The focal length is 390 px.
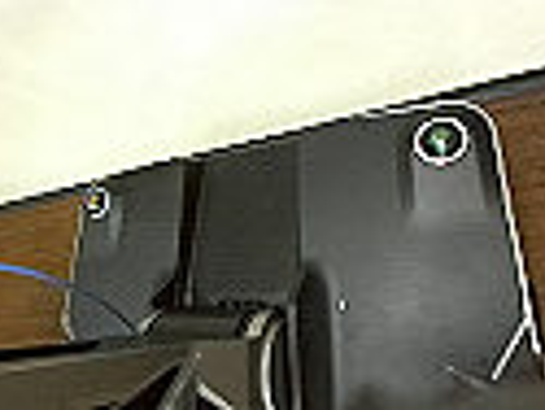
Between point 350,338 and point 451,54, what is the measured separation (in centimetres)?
55.2

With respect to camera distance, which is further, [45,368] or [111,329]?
[111,329]

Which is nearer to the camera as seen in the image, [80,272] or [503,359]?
[503,359]

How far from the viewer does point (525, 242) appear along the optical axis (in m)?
0.44

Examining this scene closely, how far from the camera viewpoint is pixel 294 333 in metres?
0.42

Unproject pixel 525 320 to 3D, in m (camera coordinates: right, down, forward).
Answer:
(0.242, 0.111, 0.384)

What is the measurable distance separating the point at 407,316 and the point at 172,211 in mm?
363

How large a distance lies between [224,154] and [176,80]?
17.66 inches

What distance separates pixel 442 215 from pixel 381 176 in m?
0.08

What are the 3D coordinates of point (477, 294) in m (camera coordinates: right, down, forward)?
(0.208, 0.091, 0.407)

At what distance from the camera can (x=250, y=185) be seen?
59.8 centimetres

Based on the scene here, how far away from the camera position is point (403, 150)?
46.6cm

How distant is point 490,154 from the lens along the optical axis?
42.9cm

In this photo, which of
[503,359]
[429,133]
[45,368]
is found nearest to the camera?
[45,368]

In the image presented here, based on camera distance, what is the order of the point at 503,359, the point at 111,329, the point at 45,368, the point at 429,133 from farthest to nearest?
the point at 111,329, the point at 429,133, the point at 503,359, the point at 45,368

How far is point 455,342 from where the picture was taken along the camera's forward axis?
405 millimetres

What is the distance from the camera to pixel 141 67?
103.5 cm

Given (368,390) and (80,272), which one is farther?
(80,272)

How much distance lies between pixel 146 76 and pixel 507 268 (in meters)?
0.93

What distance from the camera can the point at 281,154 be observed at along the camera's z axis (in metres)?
0.59

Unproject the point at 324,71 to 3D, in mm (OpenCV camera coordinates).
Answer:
(107, -275, 814)

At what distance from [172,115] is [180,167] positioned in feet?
1.32

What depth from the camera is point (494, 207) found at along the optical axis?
417 millimetres
